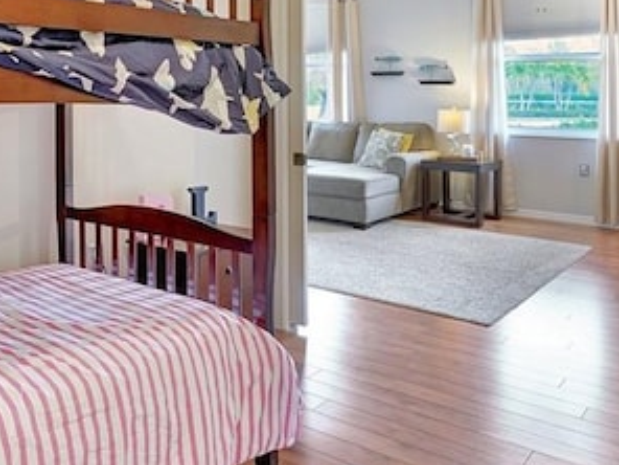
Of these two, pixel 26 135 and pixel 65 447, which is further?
pixel 26 135

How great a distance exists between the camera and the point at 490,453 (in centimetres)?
256

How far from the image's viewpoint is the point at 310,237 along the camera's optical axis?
5872 mm

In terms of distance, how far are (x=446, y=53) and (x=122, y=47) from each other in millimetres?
5830

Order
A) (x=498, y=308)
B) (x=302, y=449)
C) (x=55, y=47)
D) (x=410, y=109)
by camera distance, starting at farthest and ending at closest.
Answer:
(x=410, y=109) → (x=498, y=308) → (x=302, y=449) → (x=55, y=47)

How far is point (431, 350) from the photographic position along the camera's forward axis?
3473mm

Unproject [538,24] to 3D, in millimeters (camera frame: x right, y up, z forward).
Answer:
(2200, 2033, 6563)

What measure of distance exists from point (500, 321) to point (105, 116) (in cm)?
242

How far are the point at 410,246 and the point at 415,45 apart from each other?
2.62 meters

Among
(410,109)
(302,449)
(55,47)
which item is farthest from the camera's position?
(410,109)

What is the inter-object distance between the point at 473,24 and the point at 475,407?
15.9 ft

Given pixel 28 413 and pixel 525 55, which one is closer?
pixel 28 413

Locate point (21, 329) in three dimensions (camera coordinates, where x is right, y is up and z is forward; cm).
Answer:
(-80, -26, 184)

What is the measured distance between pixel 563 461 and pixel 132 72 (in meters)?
1.98

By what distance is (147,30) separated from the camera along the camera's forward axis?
5.59ft

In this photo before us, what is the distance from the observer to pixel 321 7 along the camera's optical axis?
7701 millimetres

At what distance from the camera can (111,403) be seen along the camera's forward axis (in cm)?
170

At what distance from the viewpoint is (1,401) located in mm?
1489

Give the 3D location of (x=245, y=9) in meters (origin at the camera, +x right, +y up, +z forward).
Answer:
(-0.32, 1.10, 3.22)

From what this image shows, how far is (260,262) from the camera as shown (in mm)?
2233

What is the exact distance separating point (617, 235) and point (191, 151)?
168 inches

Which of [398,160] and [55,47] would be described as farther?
[398,160]

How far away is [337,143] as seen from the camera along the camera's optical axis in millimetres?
7293
